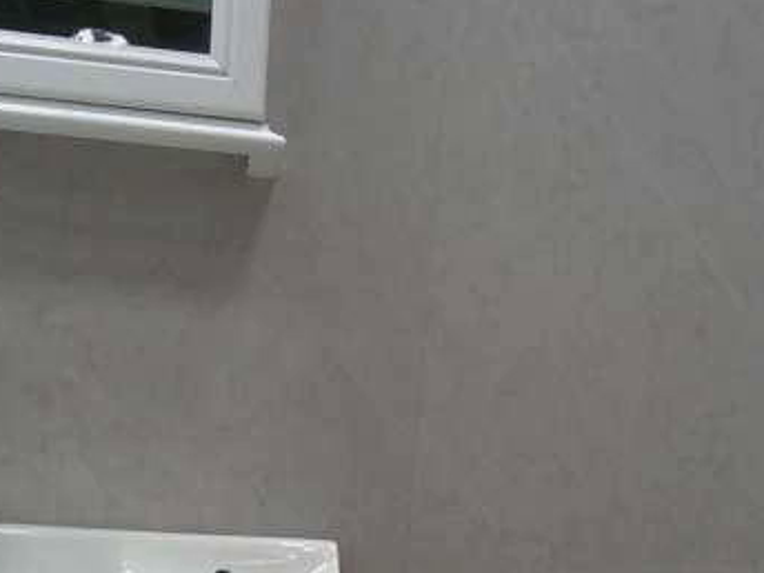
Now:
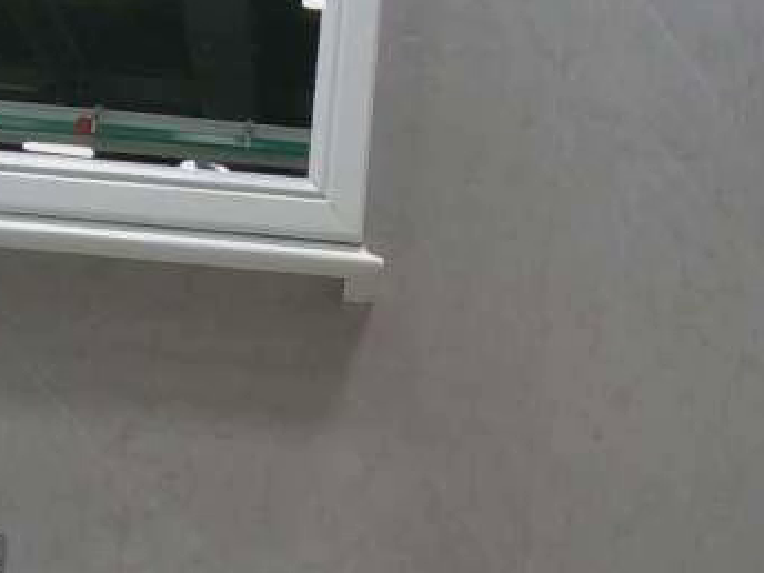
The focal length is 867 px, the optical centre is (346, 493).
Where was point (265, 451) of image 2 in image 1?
[176, 322]
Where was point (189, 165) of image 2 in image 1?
[87, 36]
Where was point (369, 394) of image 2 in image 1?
[274, 266]
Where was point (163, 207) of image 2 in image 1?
[64, 82]
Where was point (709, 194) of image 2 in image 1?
[591, 74]
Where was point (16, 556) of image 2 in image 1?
out of view
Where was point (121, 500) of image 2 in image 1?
[40, 370]
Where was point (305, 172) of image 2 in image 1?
[207, 47]
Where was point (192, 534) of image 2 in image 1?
[110, 401]
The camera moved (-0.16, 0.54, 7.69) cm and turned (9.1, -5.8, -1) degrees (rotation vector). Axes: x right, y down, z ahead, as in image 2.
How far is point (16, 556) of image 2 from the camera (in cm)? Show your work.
Match in image 1: out of view, so can't triangulate
Depth by eye: about 79.3 cm
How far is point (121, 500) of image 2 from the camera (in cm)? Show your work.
Match in image 1: (40, 370)
Lens distortion: small
With the camera's turn undone = (40, 370) rotated by (-9.1, 5.8, 1) degrees = (139, 506)
Disparity in x = 139 - 121 = 18 px
Pixels from centre = 139 - 346 = -207 px
Depth = (focal length * move right - pixels from centre * move ahead) / disparity = (867 * (-0.16) - (-207) * 7.69) / 18 = (-138.72 - (-1591.83)) / 18 = 1453.11 / 18 = 80.7 cm
